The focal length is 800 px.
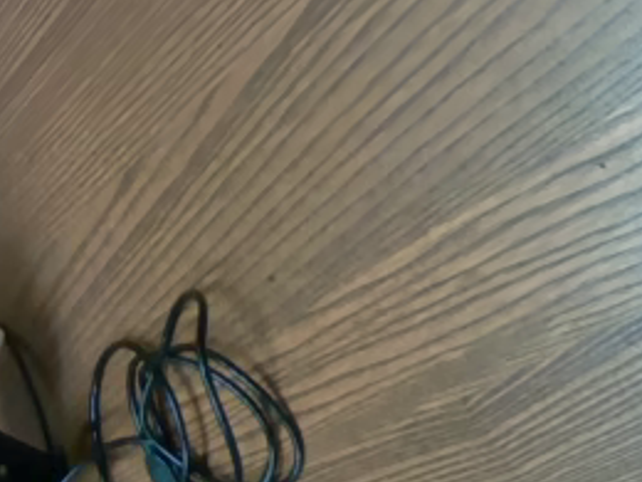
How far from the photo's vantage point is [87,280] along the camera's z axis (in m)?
0.506

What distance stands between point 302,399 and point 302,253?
0.253 ft

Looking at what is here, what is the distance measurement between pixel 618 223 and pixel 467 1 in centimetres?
11.0

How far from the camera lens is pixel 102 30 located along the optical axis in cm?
46.1

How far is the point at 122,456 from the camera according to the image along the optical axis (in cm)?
51.7

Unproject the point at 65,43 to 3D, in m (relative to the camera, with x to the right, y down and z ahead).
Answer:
(-0.138, -0.109, 0.481)

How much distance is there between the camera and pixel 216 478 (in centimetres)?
46.9

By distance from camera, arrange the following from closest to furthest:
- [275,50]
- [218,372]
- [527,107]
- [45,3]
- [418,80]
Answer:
[527,107], [418,80], [275,50], [218,372], [45,3]

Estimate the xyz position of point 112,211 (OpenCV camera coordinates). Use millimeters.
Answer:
(-115, -16, 482)

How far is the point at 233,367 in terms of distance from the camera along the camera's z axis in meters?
0.444

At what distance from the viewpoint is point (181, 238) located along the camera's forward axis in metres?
0.452

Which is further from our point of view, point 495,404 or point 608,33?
point 495,404

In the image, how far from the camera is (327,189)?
15.21 inches

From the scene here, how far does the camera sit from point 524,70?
0.316 meters

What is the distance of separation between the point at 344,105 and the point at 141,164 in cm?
13.9

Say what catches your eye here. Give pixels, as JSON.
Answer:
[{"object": "cables", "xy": [193, 438]}]

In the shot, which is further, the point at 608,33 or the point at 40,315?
the point at 40,315
